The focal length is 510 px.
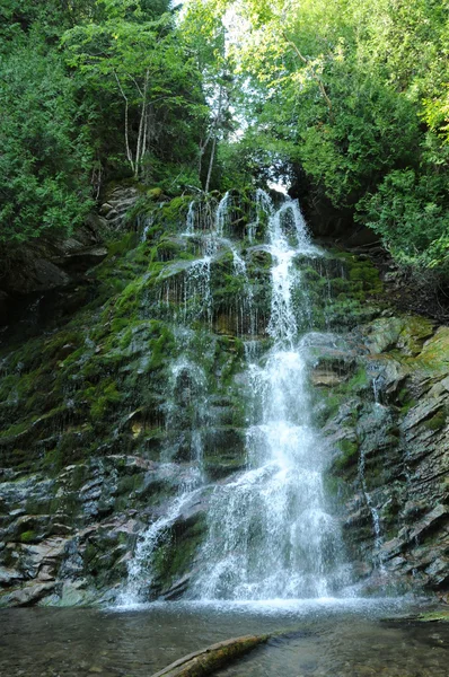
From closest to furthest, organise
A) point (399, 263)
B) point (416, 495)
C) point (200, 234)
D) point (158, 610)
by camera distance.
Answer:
point (158, 610) → point (416, 495) → point (399, 263) → point (200, 234)

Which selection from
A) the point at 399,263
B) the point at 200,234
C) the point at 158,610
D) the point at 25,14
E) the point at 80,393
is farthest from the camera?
the point at 25,14

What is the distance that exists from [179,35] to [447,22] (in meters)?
11.4

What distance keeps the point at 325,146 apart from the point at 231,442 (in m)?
10.5

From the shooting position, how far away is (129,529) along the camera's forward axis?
9094 mm

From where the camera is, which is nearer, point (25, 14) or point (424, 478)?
point (424, 478)

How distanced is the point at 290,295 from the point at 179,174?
10262mm

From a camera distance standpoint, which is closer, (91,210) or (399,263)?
(399,263)

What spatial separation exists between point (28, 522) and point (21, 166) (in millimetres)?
8810

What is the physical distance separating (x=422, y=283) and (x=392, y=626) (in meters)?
9.80

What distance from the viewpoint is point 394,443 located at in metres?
9.88

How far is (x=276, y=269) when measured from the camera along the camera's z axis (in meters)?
14.9

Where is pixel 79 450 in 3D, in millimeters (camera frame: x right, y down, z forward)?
(-2958, 2291, 10469)

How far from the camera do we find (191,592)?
821 centimetres

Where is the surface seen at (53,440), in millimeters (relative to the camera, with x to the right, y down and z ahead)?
(-3605, 2153, 10820)

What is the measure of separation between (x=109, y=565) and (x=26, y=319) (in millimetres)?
8478

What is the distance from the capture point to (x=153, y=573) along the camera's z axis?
8500 mm

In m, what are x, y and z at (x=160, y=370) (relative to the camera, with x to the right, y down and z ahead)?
(-1.42, 0.72, 11.43)

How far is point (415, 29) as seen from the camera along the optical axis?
14.8 m

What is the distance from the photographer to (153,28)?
22844 millimetres

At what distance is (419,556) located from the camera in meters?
8.30

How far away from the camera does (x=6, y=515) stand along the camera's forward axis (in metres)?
9.66

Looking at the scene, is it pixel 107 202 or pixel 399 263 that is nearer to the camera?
pixel 399 263
